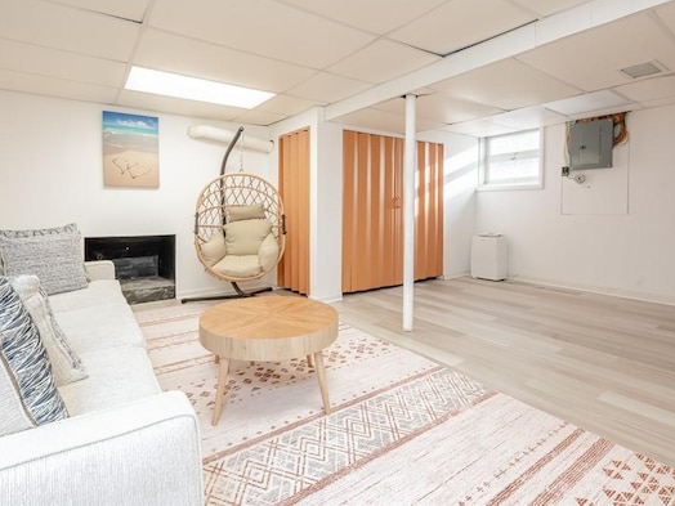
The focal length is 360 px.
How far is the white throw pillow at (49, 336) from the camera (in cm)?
126.9
